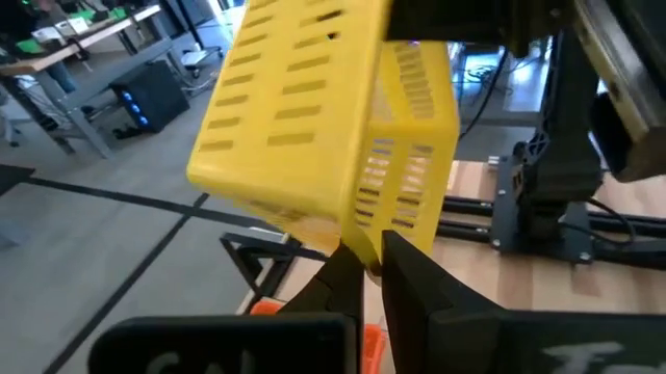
If you measured straight from point (232, 169) to the yellow basket at pixel (357, 241) with a ruler, what would you get? No need to be exact. Answer: About 46 mm
Let me know the depth of the yellow basket at pixel (357, 241). No need to be exact. Answer: About 91 mm
What depth does the camera see point (232, 169) at? No need to be exact. Answer: About 107 mm
Of point (500, 246) and point (98, 36), which sits deeper in the scene? Answer: Point (98, 36)
Check whether the distance from the camera to point (433, 342) is below 20 mm. Answer: No
Tell me the distance between point (196, 104) and point (500, 246). No need to be exact. Answer: About 3726 mm
Camera-to-point (187, 293) range? No need to be exact. Answer: About 1704 mm
